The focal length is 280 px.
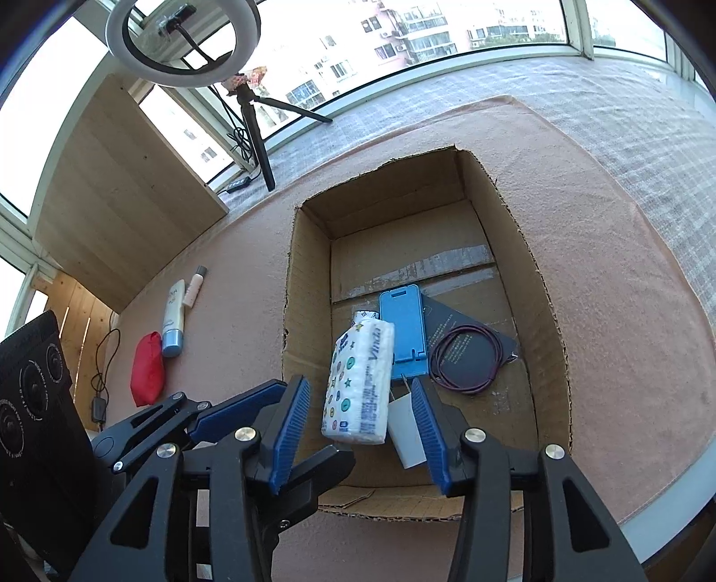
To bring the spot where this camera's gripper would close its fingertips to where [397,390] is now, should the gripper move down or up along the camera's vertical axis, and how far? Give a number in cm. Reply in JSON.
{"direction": "down", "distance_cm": 2.5}

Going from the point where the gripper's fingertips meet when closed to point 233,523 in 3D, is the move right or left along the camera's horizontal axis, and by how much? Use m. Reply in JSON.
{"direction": "left", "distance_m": 0.029}

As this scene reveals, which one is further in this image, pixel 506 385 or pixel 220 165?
pixel 220 165

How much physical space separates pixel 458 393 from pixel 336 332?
0.12 m

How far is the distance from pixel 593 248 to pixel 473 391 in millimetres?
172

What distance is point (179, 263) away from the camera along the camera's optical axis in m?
0.49

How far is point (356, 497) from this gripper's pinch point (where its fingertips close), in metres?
0.09

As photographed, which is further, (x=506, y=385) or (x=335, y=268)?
(x=335, y=268)

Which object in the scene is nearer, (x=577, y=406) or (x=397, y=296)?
(x=577, y=406)

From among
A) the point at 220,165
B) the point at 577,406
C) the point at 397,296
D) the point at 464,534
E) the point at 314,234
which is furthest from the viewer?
the point at 220,165

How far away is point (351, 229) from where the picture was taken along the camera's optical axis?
28.4cm

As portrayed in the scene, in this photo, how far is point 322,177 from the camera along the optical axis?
0.37 meters

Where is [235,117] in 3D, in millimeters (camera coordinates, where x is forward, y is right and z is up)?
(405, -246, 381)

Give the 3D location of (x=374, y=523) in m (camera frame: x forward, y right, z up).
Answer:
(0.172, 0.012, -0.170)

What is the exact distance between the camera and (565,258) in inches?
7.40

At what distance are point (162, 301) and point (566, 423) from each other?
637 millimetres

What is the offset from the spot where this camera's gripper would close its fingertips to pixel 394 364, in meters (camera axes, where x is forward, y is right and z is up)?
(0.084, 0.026, -0.005)

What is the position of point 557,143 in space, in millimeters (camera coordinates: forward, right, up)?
(228, 245, 207)

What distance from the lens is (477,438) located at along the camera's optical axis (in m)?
0.07

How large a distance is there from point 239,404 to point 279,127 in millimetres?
592

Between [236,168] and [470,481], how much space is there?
0.67m

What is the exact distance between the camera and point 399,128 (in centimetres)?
34.9

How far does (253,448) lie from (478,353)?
165 millimetres

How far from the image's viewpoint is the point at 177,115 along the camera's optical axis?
0.37 meters

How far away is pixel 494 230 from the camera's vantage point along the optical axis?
0.638 feet

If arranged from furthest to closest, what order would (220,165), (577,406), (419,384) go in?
(220,165) → (577,406) → (419,384)

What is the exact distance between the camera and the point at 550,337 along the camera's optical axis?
128mm
